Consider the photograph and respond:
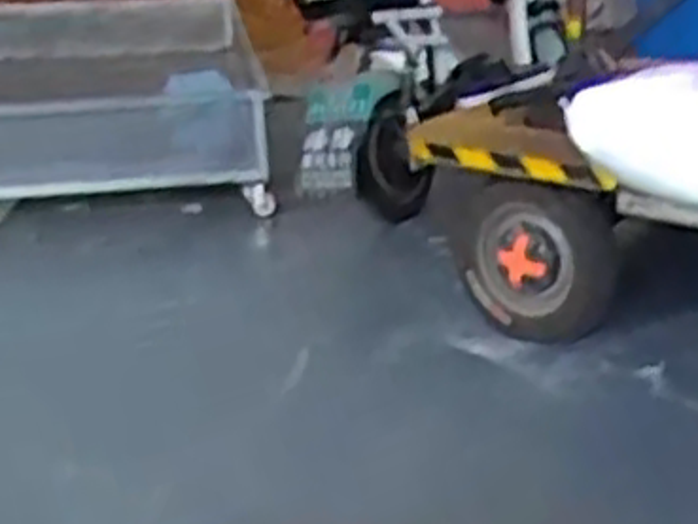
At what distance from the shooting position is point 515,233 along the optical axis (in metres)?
2.462

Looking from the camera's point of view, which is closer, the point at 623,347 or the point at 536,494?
the point at 536,494

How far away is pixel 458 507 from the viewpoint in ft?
6.210

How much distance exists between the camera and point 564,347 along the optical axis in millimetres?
2412

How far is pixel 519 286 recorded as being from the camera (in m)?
2.444

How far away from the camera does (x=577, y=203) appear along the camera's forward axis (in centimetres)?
226.6

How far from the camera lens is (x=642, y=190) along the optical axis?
1.784 meters

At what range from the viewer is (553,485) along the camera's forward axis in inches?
78.86

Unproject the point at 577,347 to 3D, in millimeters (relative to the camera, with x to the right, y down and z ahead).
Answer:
(480, 179, 2420)

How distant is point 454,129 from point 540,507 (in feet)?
3.050

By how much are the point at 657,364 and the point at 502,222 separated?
45.9 centimetres

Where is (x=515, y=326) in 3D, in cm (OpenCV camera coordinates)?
(36.0, 13.9, 250.2)

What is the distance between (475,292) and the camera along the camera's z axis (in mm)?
2570

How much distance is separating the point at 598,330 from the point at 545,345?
11.7cm

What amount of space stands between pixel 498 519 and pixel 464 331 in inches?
29.69

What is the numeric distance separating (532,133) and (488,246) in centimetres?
32.5

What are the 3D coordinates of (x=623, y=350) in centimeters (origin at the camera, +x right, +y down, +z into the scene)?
(56.5, 18.4, 236.6)

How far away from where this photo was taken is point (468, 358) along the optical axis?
2484 millimetres

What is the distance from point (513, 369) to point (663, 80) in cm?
80.6
